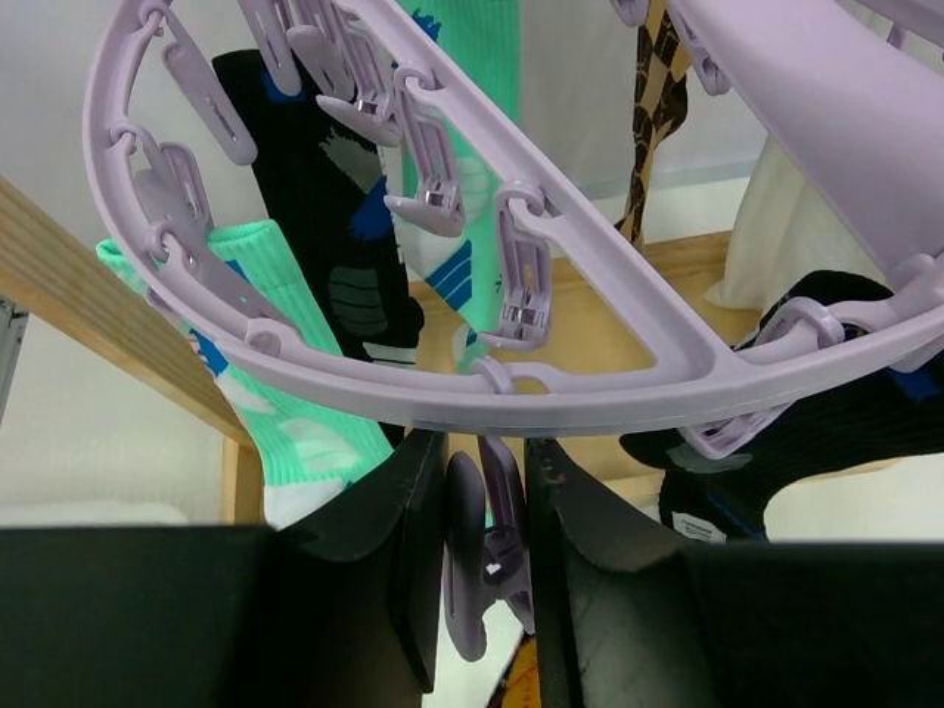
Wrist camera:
When the dangling lilac clip peg at (465, 590) is pulled away from the black patched sock at (319, 221), which side of the dangling lilac clip peg at (465, 590) goes last, left or right?
A. right B. left

B. left

Consider two statements: the black patched sock at (319, 221) is to the right of the dangling lilac clip peg at (465, 590), and the black patched sock at (319, 221) is to the left of the dangling lilac clip peg at (465, 590). Which statement fails, the first claim or the second claim?
A. the first claim B. the second claim

A. the first claim

